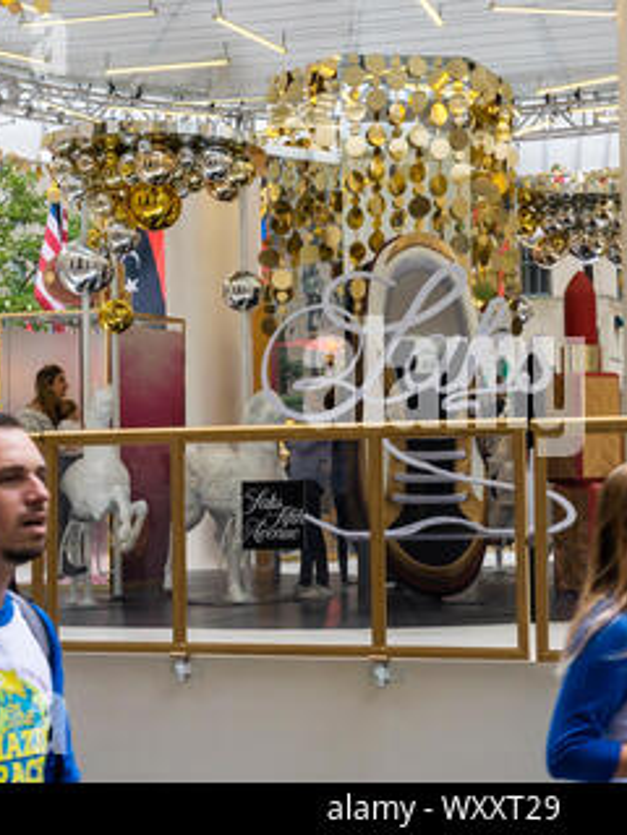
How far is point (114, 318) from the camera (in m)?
9.461
